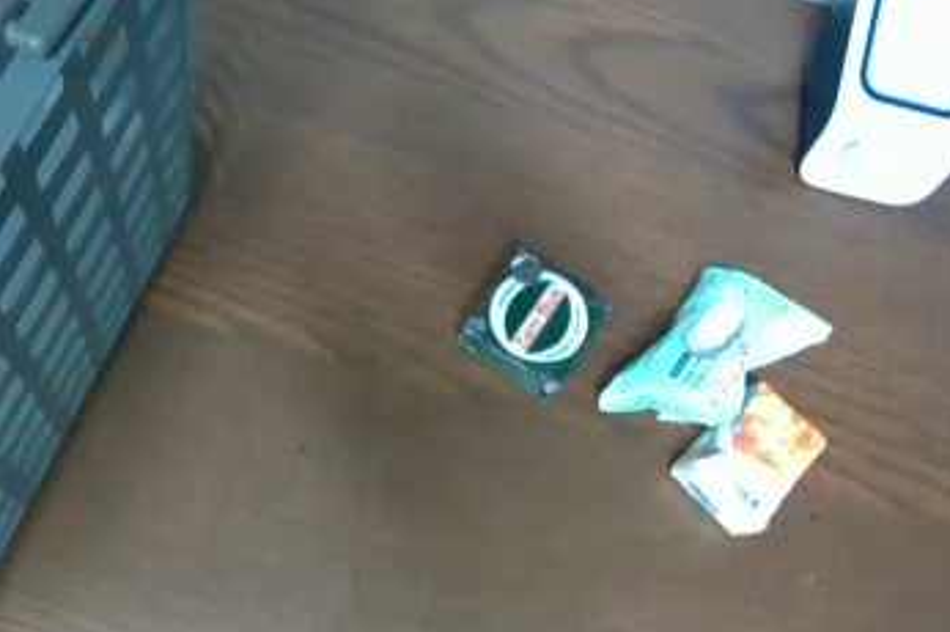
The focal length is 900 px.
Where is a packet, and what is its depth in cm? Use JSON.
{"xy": [745, 325], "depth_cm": 49.4}
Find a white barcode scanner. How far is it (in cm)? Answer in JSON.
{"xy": [896, 67], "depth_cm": 51.4}
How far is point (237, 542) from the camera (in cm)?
46.6
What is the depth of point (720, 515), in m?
0.490
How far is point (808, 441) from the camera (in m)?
0.494
